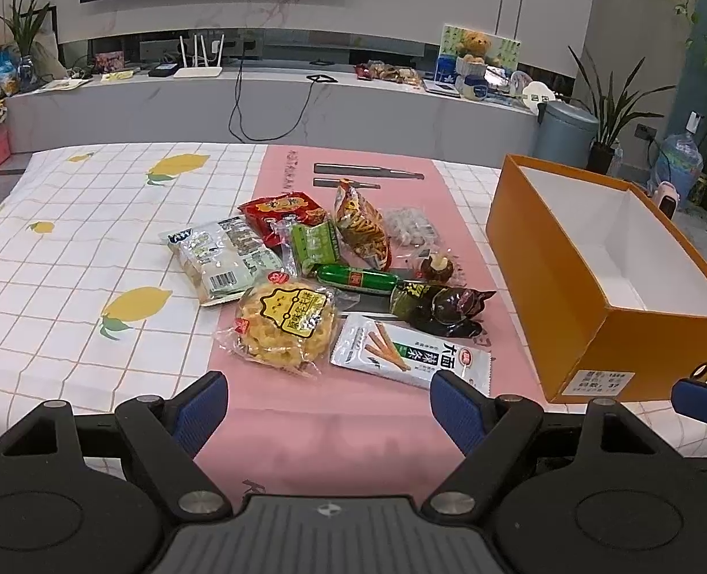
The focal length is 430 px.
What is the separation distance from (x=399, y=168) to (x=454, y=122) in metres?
1.142

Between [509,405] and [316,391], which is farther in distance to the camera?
[316,391]

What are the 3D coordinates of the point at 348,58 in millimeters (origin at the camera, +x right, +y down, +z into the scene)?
(-14, -1029, 1744)

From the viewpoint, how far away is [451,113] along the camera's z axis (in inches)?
64.45

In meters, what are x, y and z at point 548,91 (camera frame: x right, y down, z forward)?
(0.885, -0.863, 1.631)

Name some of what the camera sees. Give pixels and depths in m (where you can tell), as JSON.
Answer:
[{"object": "round yellow noodle snack", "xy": [284, 325], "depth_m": 0.346}, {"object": "dark green packet", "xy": [441, 305], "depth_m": 0.403}, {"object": "white stick-snack packet", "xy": [407, 348], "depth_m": 0.369}, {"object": "red bag", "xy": [281, 210]}, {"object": "white-green bag", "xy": [220, 261], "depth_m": 0.412}, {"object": "pink mat", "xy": [326, 426], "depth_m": 0.308}]

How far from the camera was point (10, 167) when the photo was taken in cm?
149.6

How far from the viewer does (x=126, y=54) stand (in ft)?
5.249

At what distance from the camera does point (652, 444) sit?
68 mm

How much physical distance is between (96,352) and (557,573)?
38.2cm

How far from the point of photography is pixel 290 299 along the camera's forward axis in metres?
0.370

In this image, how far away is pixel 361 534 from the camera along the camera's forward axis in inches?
2.19

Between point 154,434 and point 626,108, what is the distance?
7.792 ft

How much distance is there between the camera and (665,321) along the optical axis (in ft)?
0.926

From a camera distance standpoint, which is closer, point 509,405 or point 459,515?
point 459,515

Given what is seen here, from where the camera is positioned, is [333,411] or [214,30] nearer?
[333,411]

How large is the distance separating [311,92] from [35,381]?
1.535m

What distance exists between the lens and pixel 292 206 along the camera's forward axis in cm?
50.9
